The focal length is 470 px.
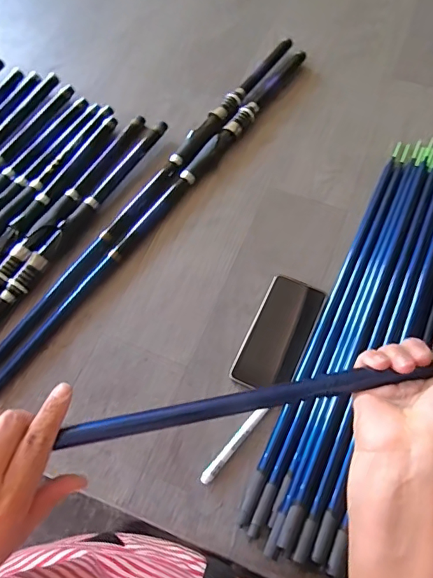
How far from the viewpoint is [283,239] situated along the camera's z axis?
0.672m

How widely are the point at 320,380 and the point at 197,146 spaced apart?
51.1cm

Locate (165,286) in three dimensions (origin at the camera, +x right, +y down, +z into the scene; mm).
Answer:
(-71, -3, 644)

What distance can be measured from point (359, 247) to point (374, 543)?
1.504ft

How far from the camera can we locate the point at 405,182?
27.31 inches

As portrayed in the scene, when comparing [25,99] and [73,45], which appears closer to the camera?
[25,99]

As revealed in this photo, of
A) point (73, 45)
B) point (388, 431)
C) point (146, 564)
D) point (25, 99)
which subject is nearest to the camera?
point (388, 431)

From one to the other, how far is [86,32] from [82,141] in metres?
0.300

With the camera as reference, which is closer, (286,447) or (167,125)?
(286,447)

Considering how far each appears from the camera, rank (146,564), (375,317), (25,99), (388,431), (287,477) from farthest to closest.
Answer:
1. (25,99)
2. (375,317)
3. (287,477)
4. (146,564)
5. (388,431)

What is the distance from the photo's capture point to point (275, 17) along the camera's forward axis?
0.895m

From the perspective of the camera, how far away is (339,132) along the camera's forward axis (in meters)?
0.768

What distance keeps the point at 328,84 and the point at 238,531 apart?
2.341 feet

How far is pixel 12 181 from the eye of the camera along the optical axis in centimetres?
70.6

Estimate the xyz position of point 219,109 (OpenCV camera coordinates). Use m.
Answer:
(0.005, -0.294, 0.761)

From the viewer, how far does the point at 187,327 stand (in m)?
0.622

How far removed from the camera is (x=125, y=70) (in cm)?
84.6

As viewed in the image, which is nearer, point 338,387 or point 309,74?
point 338,387

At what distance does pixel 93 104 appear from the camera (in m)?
0.771

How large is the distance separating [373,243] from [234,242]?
0.642ft

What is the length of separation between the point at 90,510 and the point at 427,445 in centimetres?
118.5

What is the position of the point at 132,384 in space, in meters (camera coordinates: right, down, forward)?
(-0.106, 0.121, 0.589)

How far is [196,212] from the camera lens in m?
0.694
